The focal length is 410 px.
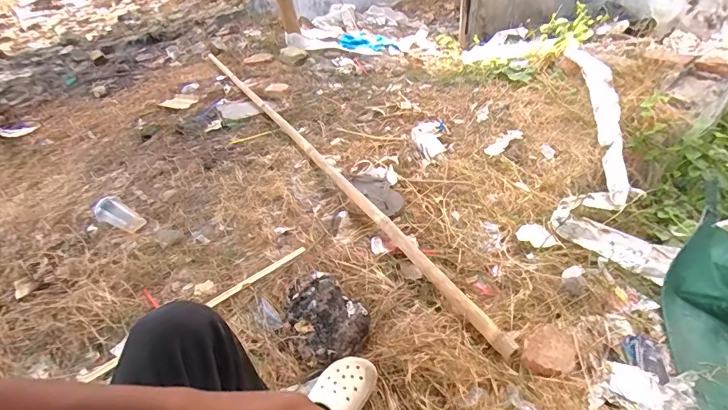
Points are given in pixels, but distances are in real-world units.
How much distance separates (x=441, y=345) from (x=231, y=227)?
2.427ft

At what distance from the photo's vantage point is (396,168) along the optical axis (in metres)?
1.452

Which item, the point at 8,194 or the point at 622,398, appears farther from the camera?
the point at 8,194

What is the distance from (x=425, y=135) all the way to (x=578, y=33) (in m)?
1.311

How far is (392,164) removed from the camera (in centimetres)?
146.1

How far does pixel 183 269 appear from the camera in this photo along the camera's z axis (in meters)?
1.159

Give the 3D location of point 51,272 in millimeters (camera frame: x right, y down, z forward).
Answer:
(-887, 191, 1157)

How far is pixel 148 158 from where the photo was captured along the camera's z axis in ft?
5.250

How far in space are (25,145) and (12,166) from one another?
0.174 m

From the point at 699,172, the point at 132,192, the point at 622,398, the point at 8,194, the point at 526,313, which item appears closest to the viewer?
the point at 622,398

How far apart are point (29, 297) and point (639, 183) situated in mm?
1756

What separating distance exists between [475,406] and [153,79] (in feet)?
8.443

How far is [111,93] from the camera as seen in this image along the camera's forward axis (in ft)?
7.596

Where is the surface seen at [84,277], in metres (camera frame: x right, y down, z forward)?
(-0.777, 0.201, 1.131)

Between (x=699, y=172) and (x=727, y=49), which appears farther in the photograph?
(x=727, y=49)

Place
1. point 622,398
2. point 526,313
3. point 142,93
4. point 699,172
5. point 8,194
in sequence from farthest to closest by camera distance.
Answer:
point 142,93 > point 8,194 > point 699,172 > point 526,313 > point 622,398

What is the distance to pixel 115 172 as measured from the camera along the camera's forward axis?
62.27 inches

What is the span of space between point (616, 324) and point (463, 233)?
16.78 inches

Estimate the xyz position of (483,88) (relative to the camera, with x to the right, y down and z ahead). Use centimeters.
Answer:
(54.6, -52.9, 185.5)

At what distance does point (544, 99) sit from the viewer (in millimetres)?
1615

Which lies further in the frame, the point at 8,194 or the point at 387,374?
the point at 8,194

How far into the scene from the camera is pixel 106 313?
105.3 cm

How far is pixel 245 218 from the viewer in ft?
4.301
